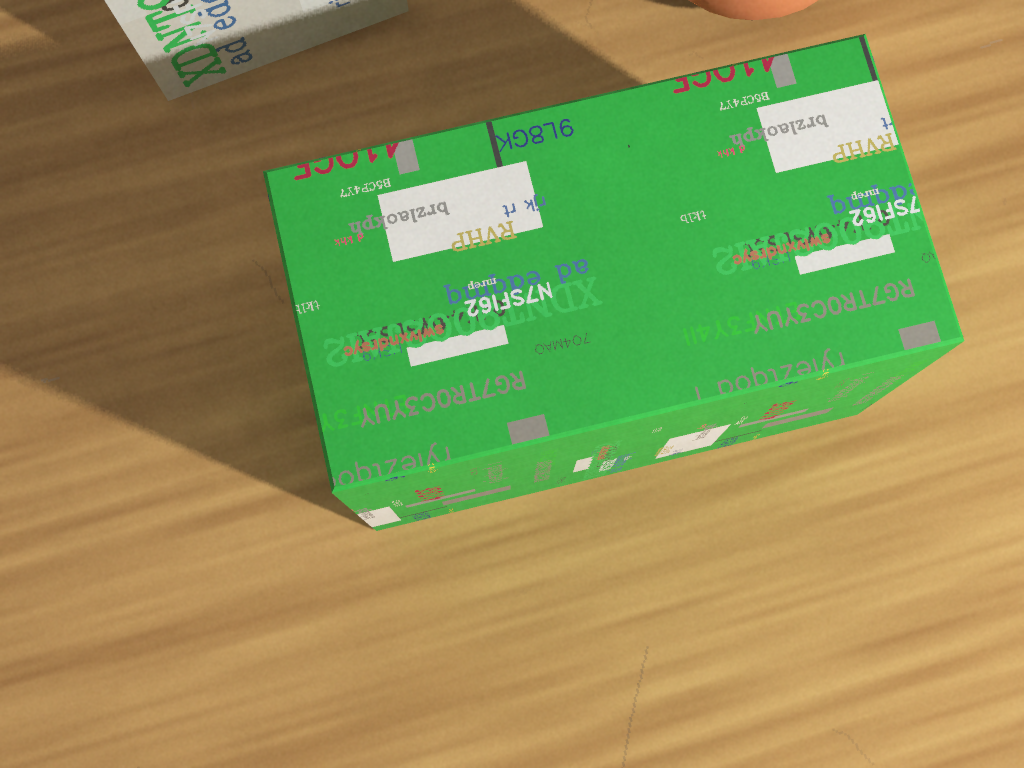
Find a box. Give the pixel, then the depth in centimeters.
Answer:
(608, 282), 23.8 centimeters

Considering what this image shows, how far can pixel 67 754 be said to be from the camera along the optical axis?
0.296 m

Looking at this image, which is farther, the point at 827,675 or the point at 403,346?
the point at 827,675

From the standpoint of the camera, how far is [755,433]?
29.8cm

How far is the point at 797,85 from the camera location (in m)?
0.246

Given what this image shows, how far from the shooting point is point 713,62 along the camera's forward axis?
0.330 m

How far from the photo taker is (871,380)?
25.8 cm

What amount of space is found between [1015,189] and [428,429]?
177 mm

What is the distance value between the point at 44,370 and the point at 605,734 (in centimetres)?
16.1

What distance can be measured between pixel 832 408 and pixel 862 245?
0.057 metres

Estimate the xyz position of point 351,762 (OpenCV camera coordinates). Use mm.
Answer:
(-37, 87, 296)

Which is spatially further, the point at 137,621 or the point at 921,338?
the point at 137,621

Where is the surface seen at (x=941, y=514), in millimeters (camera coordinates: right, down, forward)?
(102, 31, 307)

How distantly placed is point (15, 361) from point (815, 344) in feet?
0.637

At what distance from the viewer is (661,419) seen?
0.791 feet

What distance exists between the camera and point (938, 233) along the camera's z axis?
321 millimetres

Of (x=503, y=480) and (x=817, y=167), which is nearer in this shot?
(x=817, y=167)

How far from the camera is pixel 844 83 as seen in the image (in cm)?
24.6
